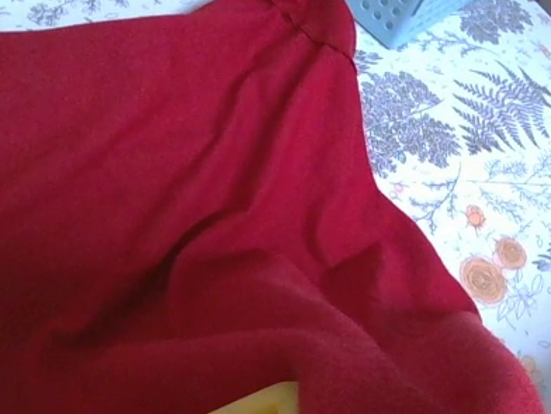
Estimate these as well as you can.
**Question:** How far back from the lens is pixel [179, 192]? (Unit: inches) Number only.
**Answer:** 13.5

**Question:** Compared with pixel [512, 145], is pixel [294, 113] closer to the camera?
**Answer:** yep

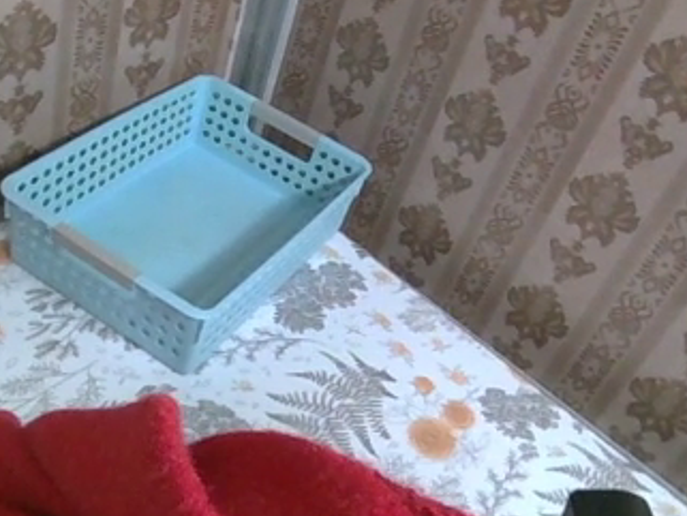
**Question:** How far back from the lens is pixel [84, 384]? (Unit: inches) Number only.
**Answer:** 24.7

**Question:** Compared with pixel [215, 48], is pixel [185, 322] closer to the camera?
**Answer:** yep

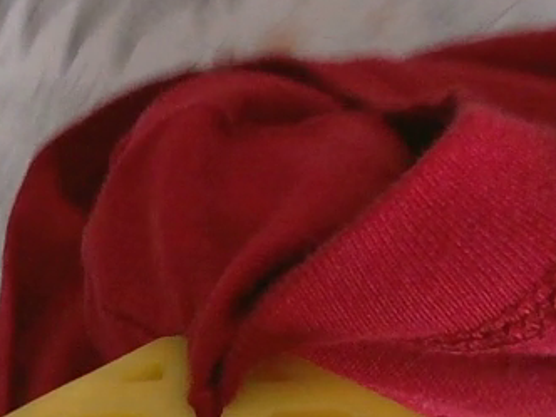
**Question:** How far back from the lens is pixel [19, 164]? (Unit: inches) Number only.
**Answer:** 9.7

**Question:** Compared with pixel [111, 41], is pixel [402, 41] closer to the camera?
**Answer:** nope

